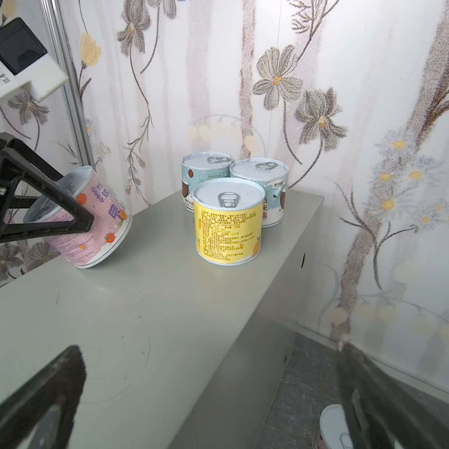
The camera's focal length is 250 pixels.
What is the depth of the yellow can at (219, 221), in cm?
25.0
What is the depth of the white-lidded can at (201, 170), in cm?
36.8
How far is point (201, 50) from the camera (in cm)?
52.6
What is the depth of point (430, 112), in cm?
38.1
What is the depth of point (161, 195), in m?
0.753
